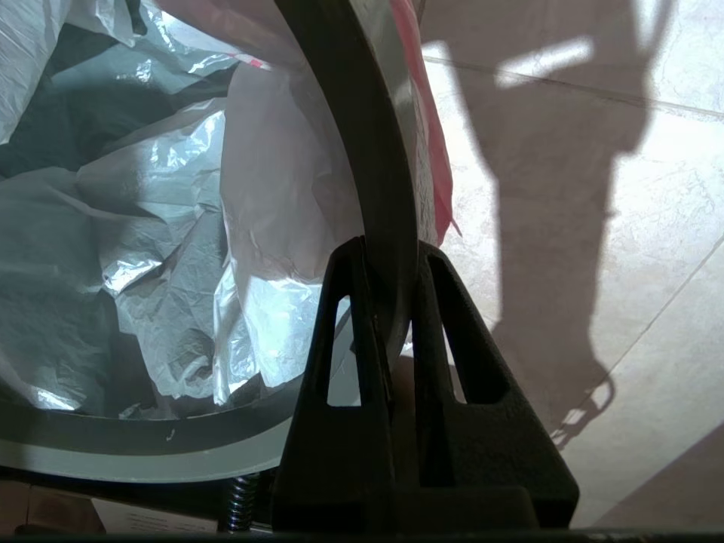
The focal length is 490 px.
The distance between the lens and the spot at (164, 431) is 198 mm.
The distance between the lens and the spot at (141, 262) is 212 mm.
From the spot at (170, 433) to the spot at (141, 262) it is 74 mm.
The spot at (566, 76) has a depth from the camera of 361 mm.
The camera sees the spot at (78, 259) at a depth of 209 mm.
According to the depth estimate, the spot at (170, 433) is 196 mm from the camera.
